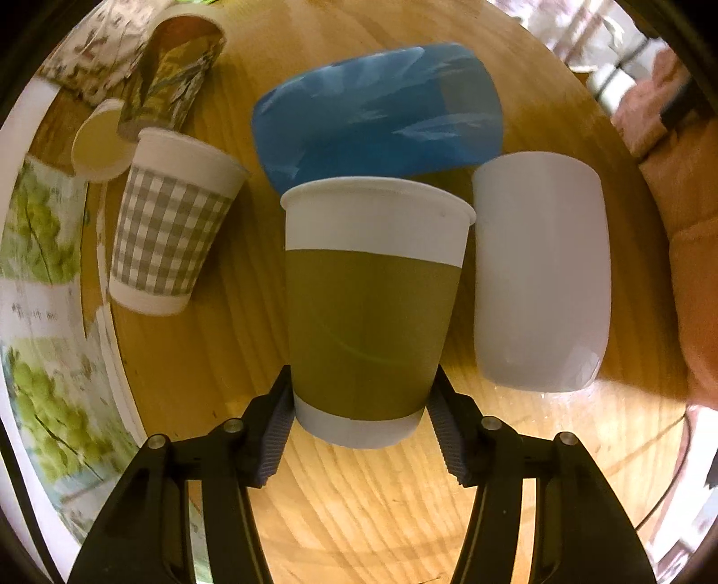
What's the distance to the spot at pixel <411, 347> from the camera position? 7.9 centimetres.
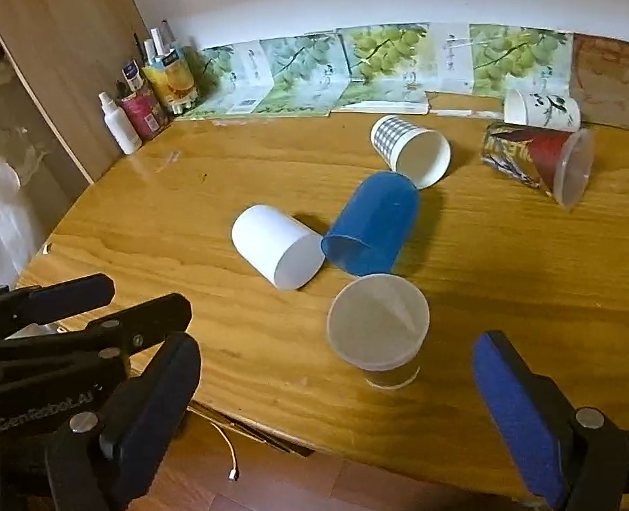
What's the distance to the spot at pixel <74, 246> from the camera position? 57.5 centimetres.
